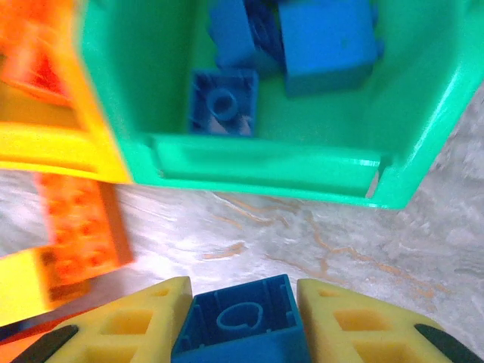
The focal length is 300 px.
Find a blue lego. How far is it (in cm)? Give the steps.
Position in the image: (224, 338)
Endpoints: (186, 318), (300, 318)
Span in pixels = 300 - 186 = 114 px
True span: about 3.1 cm
Distance = focal length * true span / span in pixels = 300 * 3.1 / 114 = 8.2 cm
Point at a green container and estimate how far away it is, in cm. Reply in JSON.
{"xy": [387, 132], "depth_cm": 12.2}
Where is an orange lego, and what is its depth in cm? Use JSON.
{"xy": [85, 219], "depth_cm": 15.3}
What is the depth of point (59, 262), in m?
0.151
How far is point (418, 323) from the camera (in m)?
0.062
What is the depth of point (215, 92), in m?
0.141
